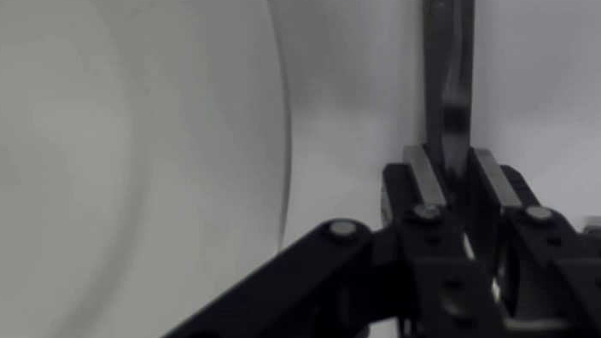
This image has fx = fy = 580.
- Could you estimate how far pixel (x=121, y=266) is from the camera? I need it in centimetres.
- Looks like 16.9 cm.
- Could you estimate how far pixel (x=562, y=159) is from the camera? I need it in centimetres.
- Looks like 16.4 cm.
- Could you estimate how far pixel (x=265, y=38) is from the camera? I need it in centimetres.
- Looks like 14.5 cm.
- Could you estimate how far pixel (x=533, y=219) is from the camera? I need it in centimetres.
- Looks like 12.0 cm.
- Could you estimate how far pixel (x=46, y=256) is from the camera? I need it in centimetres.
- Looks like 17.4 cm.
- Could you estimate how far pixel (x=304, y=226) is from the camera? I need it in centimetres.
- Looks like 17.3 cm.
